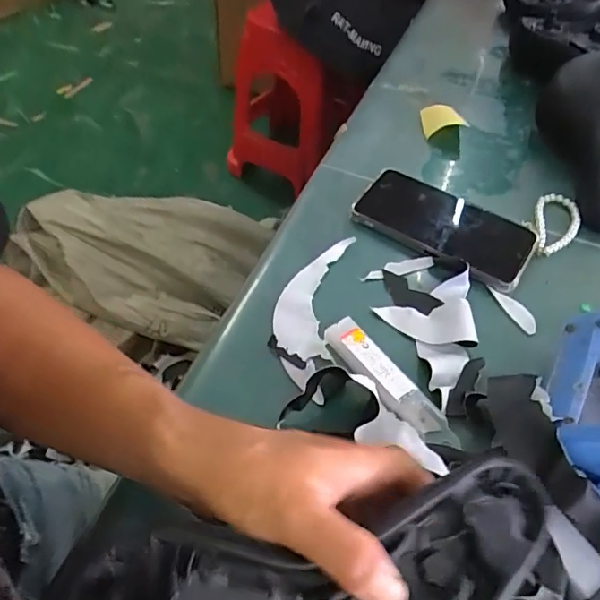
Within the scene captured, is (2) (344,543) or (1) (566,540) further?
(1) (566,540)

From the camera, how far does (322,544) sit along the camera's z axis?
214 millimetres

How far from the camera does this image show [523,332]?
16.72 inches

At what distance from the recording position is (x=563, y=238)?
495 millimetres

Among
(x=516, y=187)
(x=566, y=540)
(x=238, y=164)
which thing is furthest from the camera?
(x=238, y=164)

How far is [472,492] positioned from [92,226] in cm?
81.6

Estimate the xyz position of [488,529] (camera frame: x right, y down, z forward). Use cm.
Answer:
(8.7, 10.5, 23.9)

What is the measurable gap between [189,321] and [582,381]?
69.2 centimetres

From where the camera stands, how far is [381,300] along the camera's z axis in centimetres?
43.6

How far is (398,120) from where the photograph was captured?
658 millimetres

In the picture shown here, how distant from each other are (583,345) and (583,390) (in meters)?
0.04

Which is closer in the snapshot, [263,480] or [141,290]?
[263,480]

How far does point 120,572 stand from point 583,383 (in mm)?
295

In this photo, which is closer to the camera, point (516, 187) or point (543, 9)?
point (516, 187)

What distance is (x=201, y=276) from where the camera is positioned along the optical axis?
36.86 inches

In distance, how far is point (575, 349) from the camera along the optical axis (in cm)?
36.7

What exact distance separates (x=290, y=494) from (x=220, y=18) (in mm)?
1920

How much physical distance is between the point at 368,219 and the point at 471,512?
304 millimetres

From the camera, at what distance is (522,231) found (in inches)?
18.74

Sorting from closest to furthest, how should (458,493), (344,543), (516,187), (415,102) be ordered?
(344,543), (458,493), (516,187), (415,102)

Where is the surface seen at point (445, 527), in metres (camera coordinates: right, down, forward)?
(0.068, 0.106, 0.242)

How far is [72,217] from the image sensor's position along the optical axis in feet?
2.93

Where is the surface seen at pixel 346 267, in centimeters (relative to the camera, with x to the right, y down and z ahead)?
(4.2, -3.0, 46.2)
